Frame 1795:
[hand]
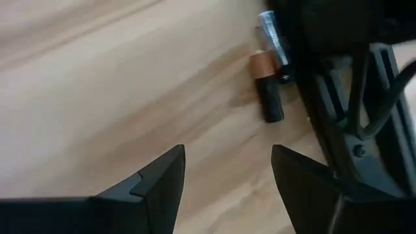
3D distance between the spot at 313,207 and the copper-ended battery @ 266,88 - 9.1cm
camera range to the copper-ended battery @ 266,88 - 14.7cm
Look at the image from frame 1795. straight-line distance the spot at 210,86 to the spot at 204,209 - 8.7cm
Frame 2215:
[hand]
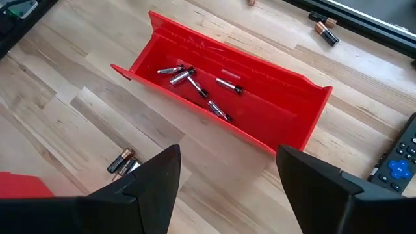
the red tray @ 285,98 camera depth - 31.3cm
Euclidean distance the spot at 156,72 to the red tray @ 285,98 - 23.2cm
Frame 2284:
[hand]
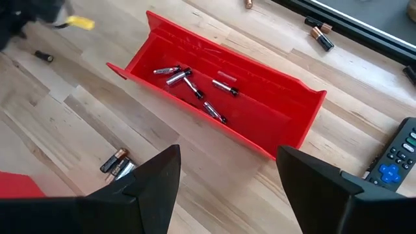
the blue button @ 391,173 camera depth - 29.1cm
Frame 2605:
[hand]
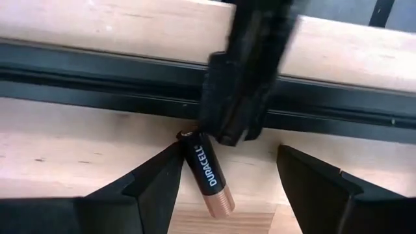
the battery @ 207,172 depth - 9.3cm
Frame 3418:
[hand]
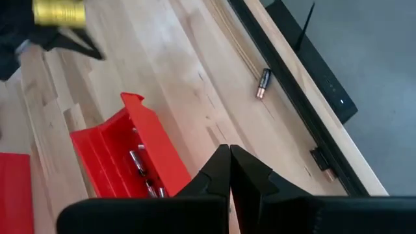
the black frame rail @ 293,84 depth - 32.1cm
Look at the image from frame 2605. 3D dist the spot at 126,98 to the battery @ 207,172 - 4.6cm
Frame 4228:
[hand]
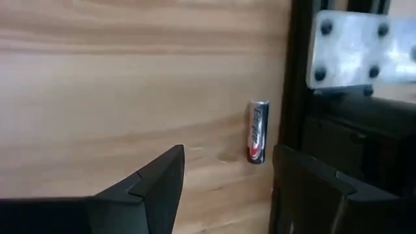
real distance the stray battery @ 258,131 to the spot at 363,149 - 6.9cm
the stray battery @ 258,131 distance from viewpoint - 16.6cm
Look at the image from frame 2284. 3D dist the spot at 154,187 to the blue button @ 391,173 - 35.4cm
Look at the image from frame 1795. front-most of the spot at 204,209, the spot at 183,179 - the spot at 183,179
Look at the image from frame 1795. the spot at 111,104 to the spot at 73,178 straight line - 4.9cm
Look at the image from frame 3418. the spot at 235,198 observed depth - 9.1cm
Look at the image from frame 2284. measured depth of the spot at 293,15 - 40.2cm
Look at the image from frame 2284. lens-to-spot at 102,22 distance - 44.8cm
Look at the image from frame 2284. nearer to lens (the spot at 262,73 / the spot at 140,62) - the spot at 262,73
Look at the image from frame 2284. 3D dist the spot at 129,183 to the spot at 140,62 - 33.0cm
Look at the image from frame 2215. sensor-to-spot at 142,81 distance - 28.7cm
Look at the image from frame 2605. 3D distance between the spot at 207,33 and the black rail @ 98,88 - 4.9cm
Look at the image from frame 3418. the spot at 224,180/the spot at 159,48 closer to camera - the spot at 224,180
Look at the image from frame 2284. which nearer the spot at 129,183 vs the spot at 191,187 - the spot at 129,183
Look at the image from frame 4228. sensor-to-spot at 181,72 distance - 14.3cm
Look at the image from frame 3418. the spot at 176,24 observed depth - 40.3cm
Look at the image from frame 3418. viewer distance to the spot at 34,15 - 19.9cm
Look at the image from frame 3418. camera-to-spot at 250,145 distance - 33.6cm
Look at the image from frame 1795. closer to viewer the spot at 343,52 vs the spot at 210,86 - the spot at 343,52
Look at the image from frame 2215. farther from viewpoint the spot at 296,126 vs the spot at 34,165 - the spot at 34,165
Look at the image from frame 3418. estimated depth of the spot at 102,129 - 35.0cm
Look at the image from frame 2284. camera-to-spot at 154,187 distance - 6.7cm
